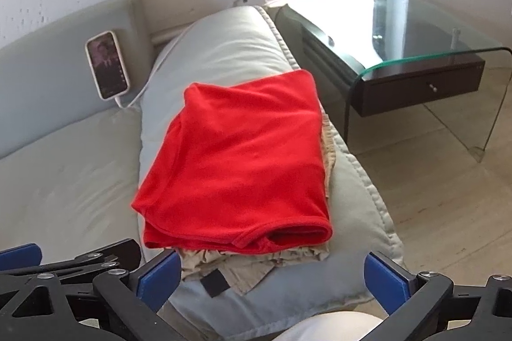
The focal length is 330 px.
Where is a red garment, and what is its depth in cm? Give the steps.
Location: (236, 175)
Opposite edges: (147, 174), (322, 158)
Span in the image = √((322 - 147)² + (174 - 158)²) = 176 px
True span ≈ 20.0 cm
Depth = focal length × true span / span in the image = 330 × 20.0 / 176 = 37.5 cm
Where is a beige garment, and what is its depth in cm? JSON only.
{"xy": [243, 272], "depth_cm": 34.7}
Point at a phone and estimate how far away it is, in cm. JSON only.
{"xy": [104, 51], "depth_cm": 66.1}
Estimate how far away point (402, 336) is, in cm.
6.2
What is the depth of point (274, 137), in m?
0.374
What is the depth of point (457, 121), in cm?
101.3
